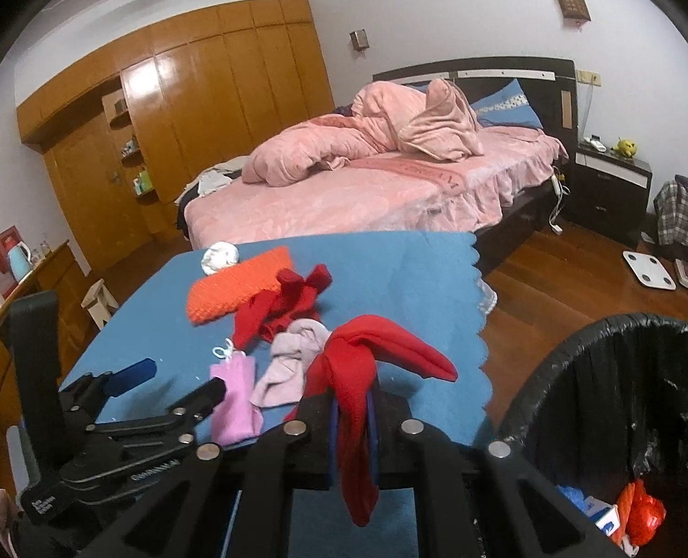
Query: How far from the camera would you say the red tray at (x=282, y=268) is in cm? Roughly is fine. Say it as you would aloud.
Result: no red tray in view
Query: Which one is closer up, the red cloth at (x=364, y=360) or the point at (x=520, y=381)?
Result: the red cloth at (x=364, y=360)
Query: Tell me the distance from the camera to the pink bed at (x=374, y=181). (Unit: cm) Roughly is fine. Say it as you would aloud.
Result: eighty-one centimetres
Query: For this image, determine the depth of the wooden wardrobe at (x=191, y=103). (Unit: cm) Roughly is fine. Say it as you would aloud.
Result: two hundred twenty-one centimetres
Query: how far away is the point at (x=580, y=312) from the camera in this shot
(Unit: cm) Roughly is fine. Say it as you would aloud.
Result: seventy-seven centimetres
